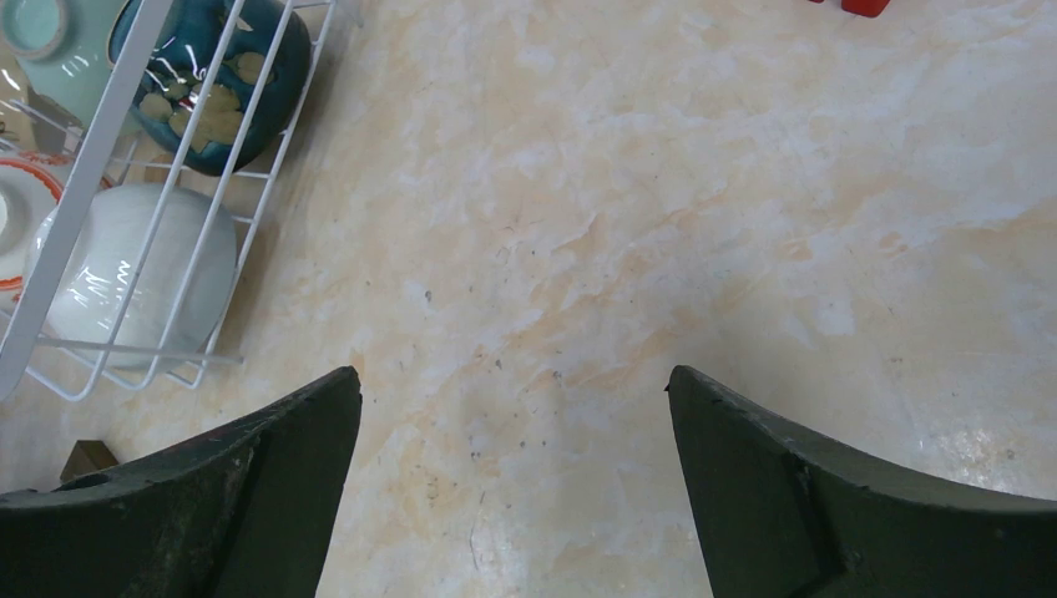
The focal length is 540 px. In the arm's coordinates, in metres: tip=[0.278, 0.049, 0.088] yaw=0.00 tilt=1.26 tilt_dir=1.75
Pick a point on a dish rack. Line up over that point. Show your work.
Dish rack: pixel (94, 146)
Spot straight below the gripper: (613, 412)
Gap right in the image ≈ -0.186 m
Gap up in the image ≈ 0.112 m
Image right, in the arm's axes = (cos(yaw), sin(yaw)) = (cos(0.00), sin(0.00)) = (1.000, 0.000)
Image up, in the arm's axes = (-sin(yaw), cos(yaw)) = (0.000, 1.000)
Move = gap right · image right + gap up · image up = -0.186 · (1.000, 0.000) + 0.112 · (0.000, 1.000) = (-0.186, 0.112) m
Goal = tip + move = (0.278, 0.049) + (-0.186, 0.112) = (0.092, 0.161) m
Distance to move = √((-0.186)² + 0.112²) = 0.217 m
Lined up before moving (within 0.02 m)? 0.217 ≥ 0.02, so no
